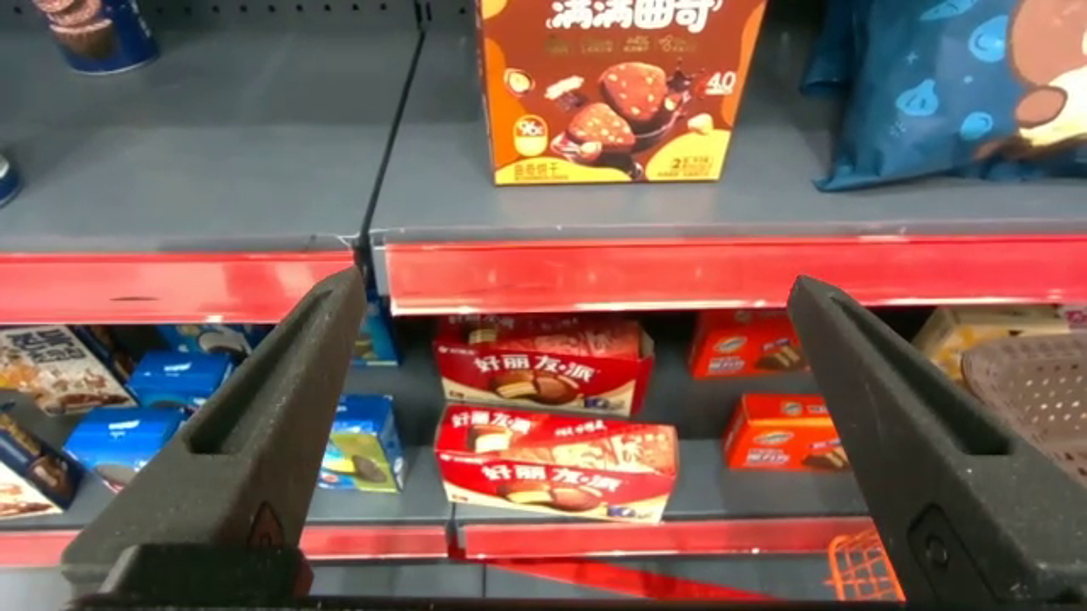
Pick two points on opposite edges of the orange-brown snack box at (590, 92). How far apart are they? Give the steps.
Physical size ≈ 13.4 cm
Endpoints: (484, 92), (741, 92)
Size in pixels = 741 − 484 = 257 px
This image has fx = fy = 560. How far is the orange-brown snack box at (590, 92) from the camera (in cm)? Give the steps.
Distance from the camera = focal length × physical size / size in pixels = 560 × 13.4 / 257 = 29.2 cm
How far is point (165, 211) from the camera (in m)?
0.321
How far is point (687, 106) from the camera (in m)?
0.295
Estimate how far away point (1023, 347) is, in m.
0.322
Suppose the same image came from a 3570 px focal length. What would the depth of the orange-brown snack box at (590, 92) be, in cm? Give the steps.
Distance from the camera = focal length × physical size / size in pixels = 3570 × 13.4 / 257 = 186.1 cm
